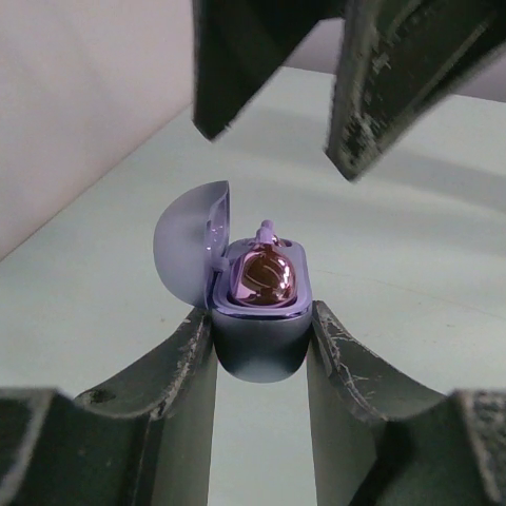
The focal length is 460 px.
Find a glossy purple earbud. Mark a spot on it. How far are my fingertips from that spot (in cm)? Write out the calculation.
Where the fingertips would meet: pixel (267, 311), depth ~ 14.9 cm
Glossy purple earbud: pixel (264, 276), depth ~ 11.9 cm
Ahead = object depth - fingertip depth = 11.9 - 14.9 = -3.0 cm
Right of the fingertips ~ 0.0 cm
Down from the fingertips ~ -1.3 cm
Distance = sqrt(ahead**2 + right**2 + down**2) = sqrt((-3.0)**2 + 0.0**2 + (-1.3)**2) = 3.3 cm
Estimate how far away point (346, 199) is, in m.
0.59
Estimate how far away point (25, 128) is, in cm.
55.4
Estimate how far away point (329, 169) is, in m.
0.64
